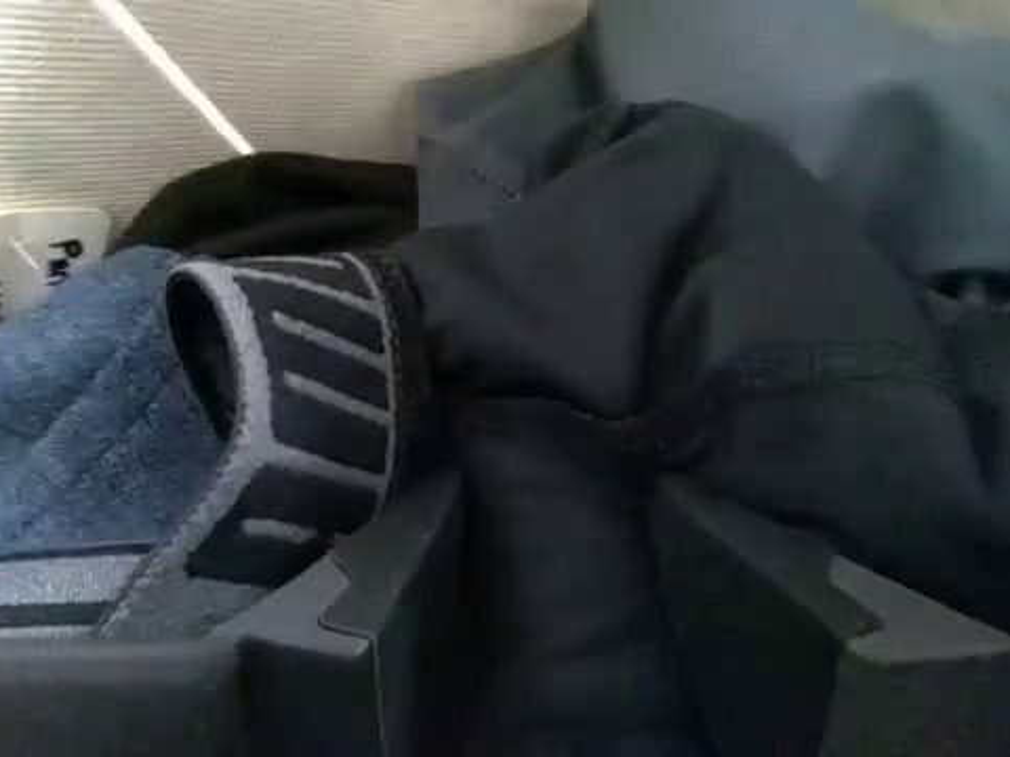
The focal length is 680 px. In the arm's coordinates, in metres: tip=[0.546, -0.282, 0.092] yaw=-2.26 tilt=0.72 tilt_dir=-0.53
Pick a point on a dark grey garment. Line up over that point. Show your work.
Dark grey garment: pixel (550, 526)
Going straight down, the gripper lands at: (555, 497)
Error right in the picture ~ -0.001 m
Error up in the picture ~ -0.006 m
Picture right, in the arm's axes = (cos(yaw), sin(yaw)) = (cos(-2.26), sin(-2.26)) = (-0.636, -0.772)
Picture up, in the arm's axes = (-sin(yaw), cos(yaw)) = (0.772, -0.636)
Move = error right * picture right + error up * picture up = -0.001 * (-0.636, -0.772) + (-0.006) * (0.772, -0.636) = (-0.004, 0.005) m
Target = tip + move = (0.546, -0.282) + (-0.004, 0.005) = (0.542, -0.277) m
Length of the move = sqrt((-0.004)**2 + 0.005**2) = 0.006 m
Lined up to begin with (within 0.02 m)? 0.006 < 0.02, so yes
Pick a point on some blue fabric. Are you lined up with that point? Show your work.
Blue fabric: pixel (3, 419)
Going straight down, the gripper lands at: (555, 497)
Error right in the picture ~ -0.094 m
Error up in the picture ~ 0.013 m
Picture right, in the arm's axes = (cos(yaw), sin(yaw)) = (cos(-2.26), sin(-2.26)) = (-0.636, -0.772)
Picture up, in the arm's axes = (-sin(yaw), cos(yaw)) = (0.772, -0.636)
Move = error right * picture right + error up * picture up = -0.094 * (-0.636, -0.772) + 0.013 * (0.772, -0.636) = (0.070, 0.064) m
Target = tip + move = (0.546, -0.282) + (0.070, 0.064) = (0.616, -0.218) m
Length of the move = sqrt(0.070**2 + 0.064**2) = 0.095 m
Lined up (within 0.02 m)? 0.095 >= 0.02, so no
